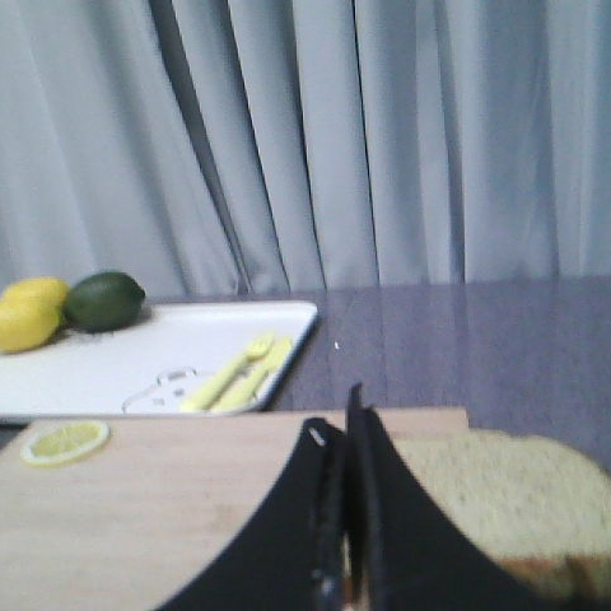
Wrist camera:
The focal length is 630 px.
### Tapping the bread at (536, 503) on its right edge sends it which way, away from the centre or toward the centre of the image?
toward the centre

### If the wrist turned the camera toward the wooden cutting board at (107, 531), would it be turning right or left?
left

